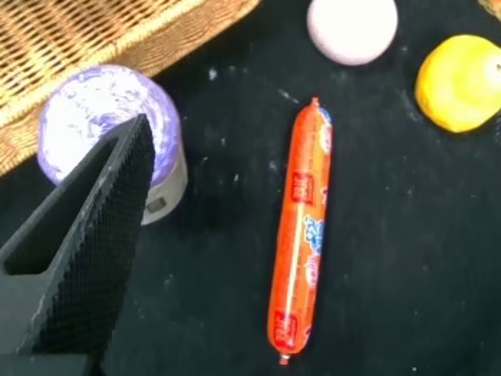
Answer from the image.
The orange sausage — how wide is it in reality (centimetres)? Answer in a sentence.
=> That'd be about 2.8 cm.
depth of the yellow fruit @ <465, 76>
Give it in centimetres. Tell me briefly.
=> 32.4 cm.
Measure the orange sausage for me, longest side. Give it in centimetres. Tell me briefly.
=> Roughly 17.6 cm.
